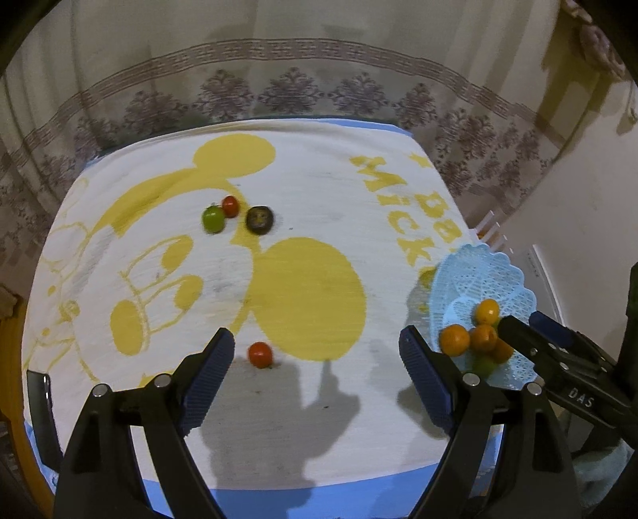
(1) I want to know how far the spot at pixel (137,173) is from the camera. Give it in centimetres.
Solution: 34.1 centimetres.
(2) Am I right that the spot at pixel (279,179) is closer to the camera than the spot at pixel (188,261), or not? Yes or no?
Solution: No.
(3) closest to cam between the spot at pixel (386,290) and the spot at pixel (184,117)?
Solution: The spot at pixel (386,290).
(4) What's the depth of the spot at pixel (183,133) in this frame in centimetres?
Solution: 39.9 centimetres.
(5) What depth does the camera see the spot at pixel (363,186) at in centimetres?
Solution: 36.8 centimetres.
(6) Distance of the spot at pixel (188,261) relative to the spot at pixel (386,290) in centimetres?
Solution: 25.6 centimetres.
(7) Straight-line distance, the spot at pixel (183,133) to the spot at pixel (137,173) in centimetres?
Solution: 12.8 centimetres.
